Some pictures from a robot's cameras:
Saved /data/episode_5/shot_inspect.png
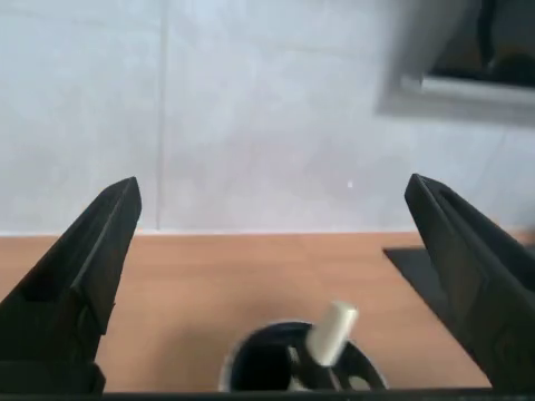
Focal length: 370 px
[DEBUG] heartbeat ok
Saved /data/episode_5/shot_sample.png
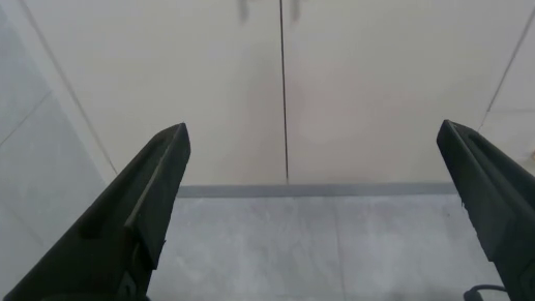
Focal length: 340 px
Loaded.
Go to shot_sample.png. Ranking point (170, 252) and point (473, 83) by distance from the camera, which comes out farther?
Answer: Point (170, 252)
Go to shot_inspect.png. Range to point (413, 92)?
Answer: 794 millimetres
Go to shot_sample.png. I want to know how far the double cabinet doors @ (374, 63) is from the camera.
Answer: 606 millimetres
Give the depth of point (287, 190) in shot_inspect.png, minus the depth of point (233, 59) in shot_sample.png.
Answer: 241 millimetres
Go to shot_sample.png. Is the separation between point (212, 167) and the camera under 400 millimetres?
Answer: No
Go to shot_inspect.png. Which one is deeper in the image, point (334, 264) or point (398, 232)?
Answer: Point (398, 232)
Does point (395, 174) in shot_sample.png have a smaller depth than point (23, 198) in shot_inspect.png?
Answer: No
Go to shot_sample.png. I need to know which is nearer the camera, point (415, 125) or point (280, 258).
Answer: Point (415, 125)
